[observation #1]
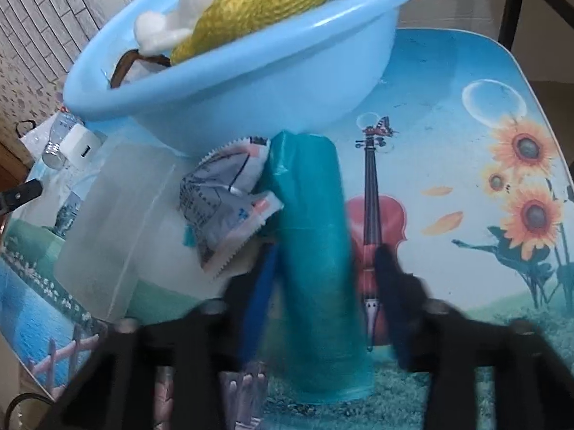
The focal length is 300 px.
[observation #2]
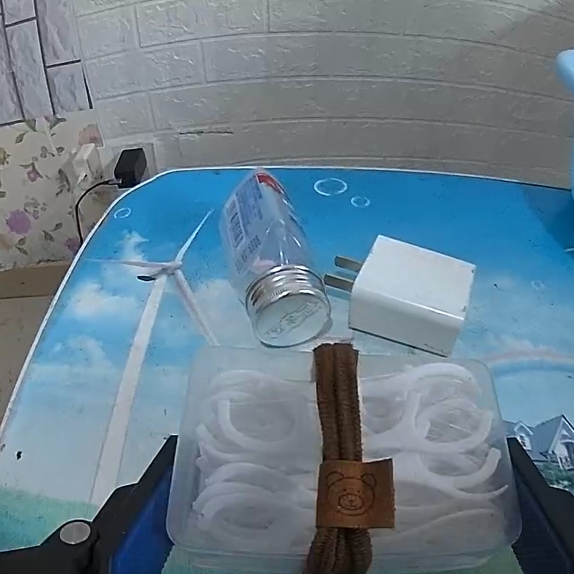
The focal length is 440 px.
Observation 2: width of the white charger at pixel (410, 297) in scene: 4.5 cm
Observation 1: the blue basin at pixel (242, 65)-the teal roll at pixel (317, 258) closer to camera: the blue basin
